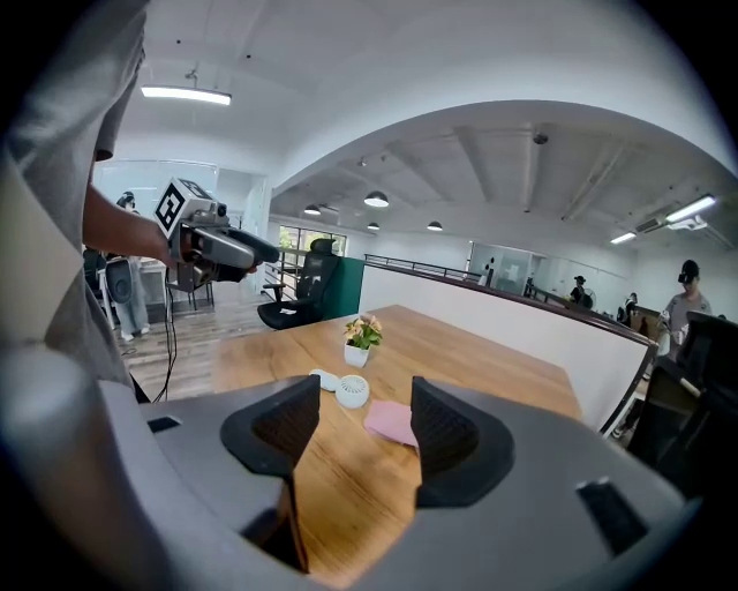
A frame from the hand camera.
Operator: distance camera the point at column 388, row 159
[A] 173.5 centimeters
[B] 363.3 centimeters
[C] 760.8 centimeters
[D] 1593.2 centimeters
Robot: B
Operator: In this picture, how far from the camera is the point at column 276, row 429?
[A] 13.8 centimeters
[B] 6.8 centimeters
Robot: B
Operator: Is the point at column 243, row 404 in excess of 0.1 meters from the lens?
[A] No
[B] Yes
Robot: A
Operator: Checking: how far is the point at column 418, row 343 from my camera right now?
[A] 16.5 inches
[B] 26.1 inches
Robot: B
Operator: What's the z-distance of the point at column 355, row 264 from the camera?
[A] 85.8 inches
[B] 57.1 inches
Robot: B
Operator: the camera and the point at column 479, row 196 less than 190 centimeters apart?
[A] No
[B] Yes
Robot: A
